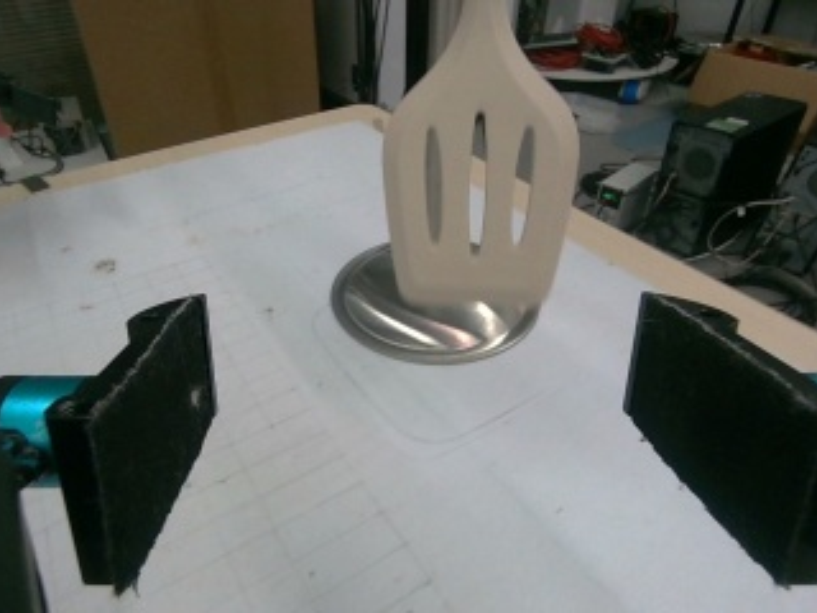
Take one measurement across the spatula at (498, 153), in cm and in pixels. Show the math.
True size ~ 7.3 cm
Opposite edges: (384, 153), (578, 153)
Size in pixels = 578 - 384 = 194 px
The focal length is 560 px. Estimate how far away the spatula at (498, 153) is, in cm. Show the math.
Depth = focal length * true size / size in pixels = 560 * 7.3 / 194 = 21.1 cm
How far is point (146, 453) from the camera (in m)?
0.08
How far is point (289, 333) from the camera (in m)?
0.37
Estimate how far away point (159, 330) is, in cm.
8.3
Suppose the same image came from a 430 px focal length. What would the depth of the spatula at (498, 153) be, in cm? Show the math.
Depth = focal length * true size / size in pixels = 430 * 7.3 / 194 = 16.2 cm
